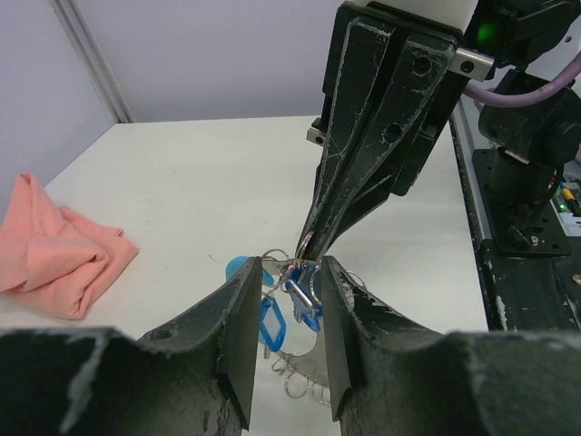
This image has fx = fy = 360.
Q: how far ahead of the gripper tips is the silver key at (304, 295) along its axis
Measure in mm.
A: 7 mm
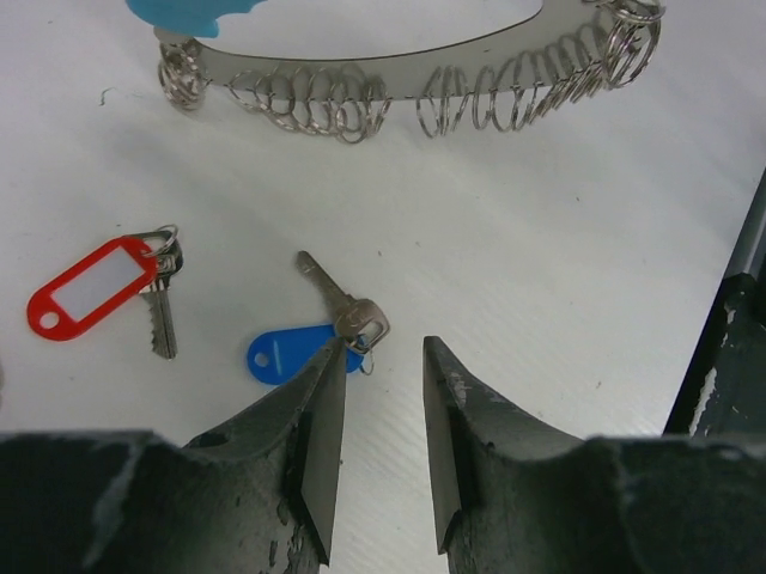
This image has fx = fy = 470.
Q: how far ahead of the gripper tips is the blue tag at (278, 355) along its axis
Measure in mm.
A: 18 mm
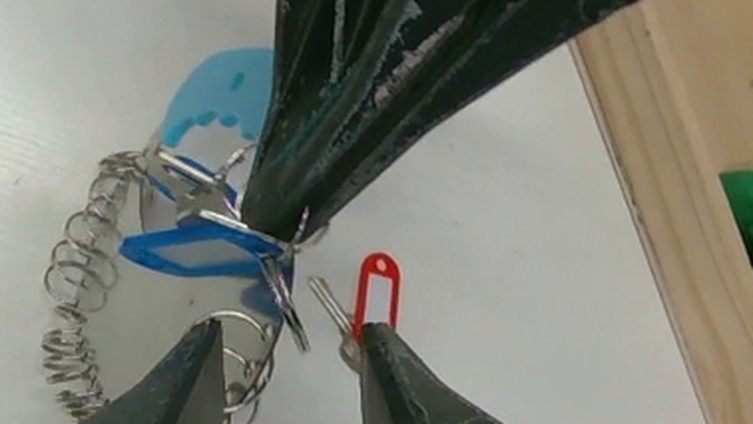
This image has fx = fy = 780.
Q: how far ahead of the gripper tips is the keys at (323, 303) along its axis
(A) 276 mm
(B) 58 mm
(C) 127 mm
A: (C) 127 mm
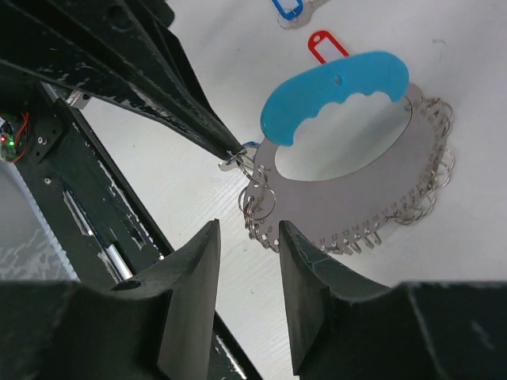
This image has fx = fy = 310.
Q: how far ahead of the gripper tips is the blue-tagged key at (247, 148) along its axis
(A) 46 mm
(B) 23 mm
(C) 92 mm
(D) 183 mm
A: (A) 46 mm
